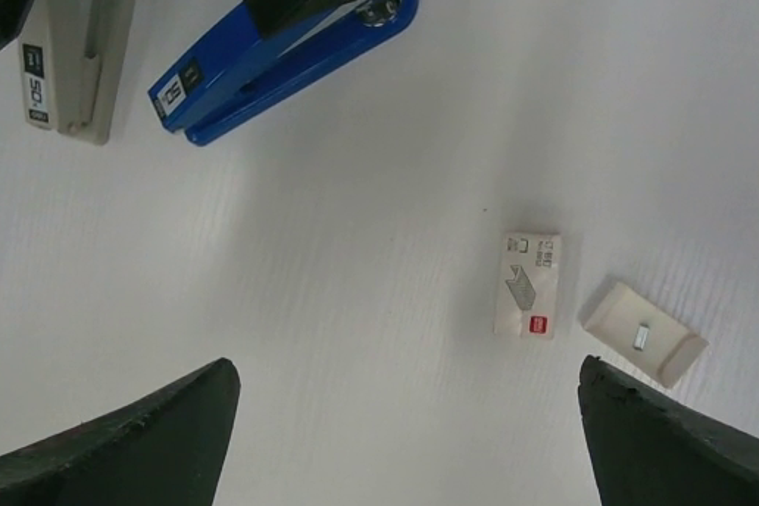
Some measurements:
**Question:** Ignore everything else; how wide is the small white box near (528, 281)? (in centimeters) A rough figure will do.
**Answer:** 3

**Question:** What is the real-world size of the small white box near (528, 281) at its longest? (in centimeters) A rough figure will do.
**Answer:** 5

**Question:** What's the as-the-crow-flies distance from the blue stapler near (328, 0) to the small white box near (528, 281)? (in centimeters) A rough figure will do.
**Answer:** 16

